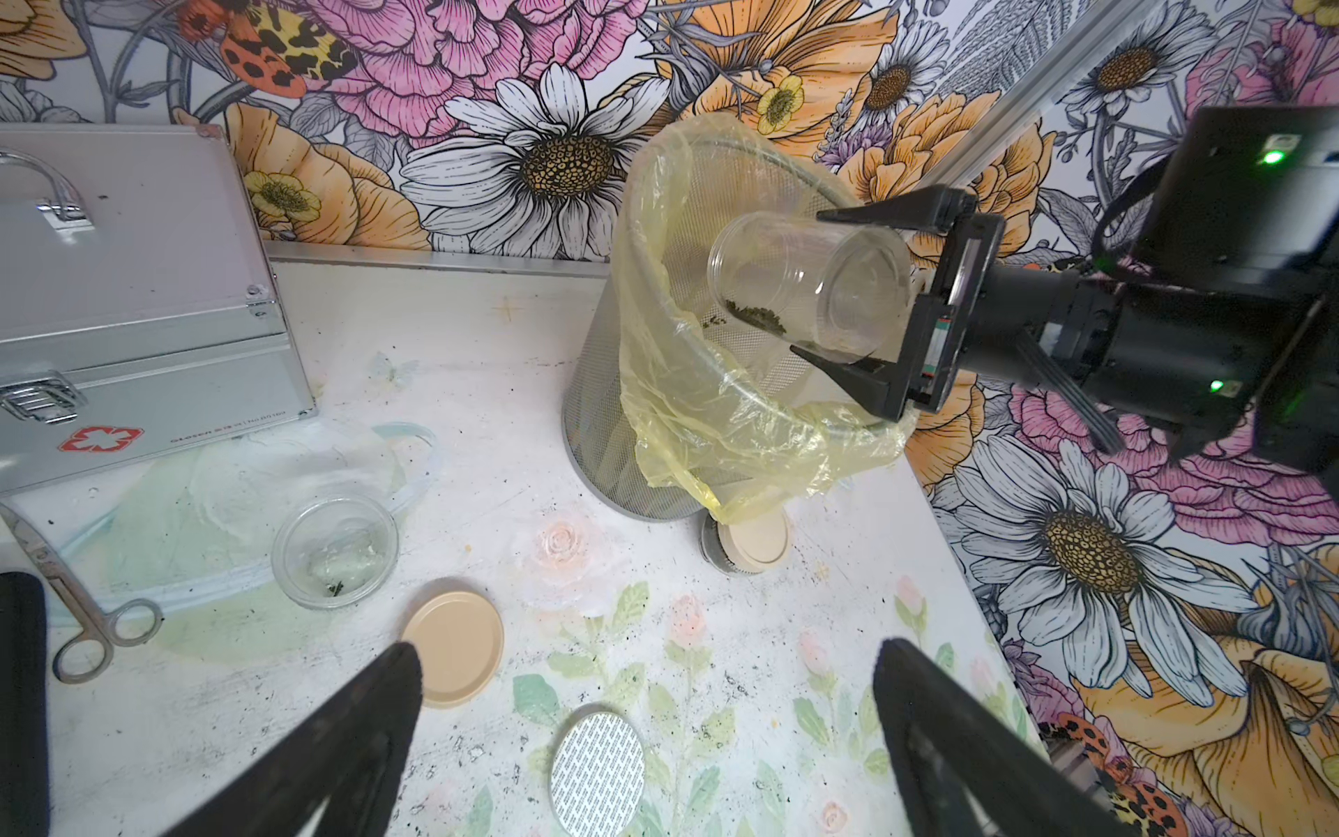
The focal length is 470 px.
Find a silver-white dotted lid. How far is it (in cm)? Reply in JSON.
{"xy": [598, 771], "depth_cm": 38.8}
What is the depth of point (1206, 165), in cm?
19.4
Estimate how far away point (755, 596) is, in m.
0.526
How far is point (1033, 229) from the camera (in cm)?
64.2
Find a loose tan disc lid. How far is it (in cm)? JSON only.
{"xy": [452, 649], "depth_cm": 38.4}
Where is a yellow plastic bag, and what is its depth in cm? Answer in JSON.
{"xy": [724, 434], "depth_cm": 27.6}
